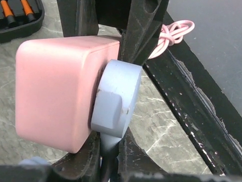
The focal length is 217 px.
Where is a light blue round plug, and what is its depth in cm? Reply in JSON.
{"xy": [117, 95], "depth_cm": 8.9}
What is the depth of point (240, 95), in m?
0.434
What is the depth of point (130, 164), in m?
0.082
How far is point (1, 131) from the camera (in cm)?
28.8
